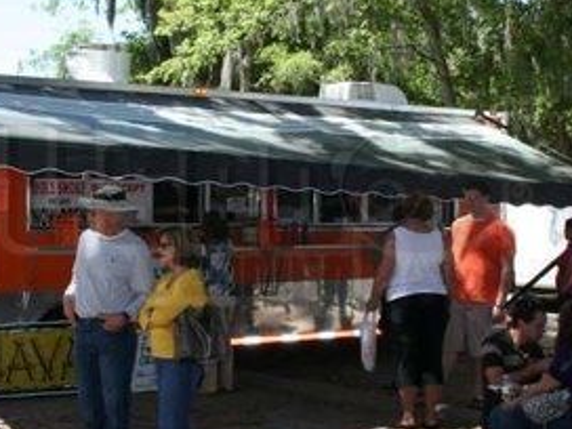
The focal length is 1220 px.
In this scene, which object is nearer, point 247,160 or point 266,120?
point 247,160

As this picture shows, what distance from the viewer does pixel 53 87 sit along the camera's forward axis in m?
10.1

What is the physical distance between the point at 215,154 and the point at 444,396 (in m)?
3.24

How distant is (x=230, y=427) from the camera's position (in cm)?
879

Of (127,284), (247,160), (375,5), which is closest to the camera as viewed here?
(127,284)

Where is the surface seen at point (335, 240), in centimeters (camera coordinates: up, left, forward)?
(-25, -47, 1170)

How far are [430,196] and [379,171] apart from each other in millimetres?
549

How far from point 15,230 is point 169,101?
185 cm

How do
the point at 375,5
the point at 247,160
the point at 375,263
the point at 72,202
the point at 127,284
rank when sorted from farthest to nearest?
the point at 375,5
the point at 375,263
the point at 72,202
the point at 247,160
the point at 127,284

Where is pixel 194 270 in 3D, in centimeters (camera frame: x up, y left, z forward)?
(-30, 49, 655)

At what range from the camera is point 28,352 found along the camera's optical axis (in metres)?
9.46

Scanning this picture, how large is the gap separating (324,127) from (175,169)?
8.88 ft

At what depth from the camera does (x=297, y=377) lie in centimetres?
1121

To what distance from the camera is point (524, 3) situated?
1859cm

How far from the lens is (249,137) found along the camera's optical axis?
9365 millimetres

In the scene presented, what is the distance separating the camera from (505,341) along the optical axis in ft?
23.4

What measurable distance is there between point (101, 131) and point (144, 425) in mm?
2177

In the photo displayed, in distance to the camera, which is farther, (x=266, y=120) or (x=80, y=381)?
(x=266, y=120)

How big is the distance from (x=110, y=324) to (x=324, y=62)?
1600cm

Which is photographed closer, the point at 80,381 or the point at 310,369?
the point at 80,381

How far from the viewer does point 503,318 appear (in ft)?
29.8

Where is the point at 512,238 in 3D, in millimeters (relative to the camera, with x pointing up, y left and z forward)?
(-180, -1686, 9104)

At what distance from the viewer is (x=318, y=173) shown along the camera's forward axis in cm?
890
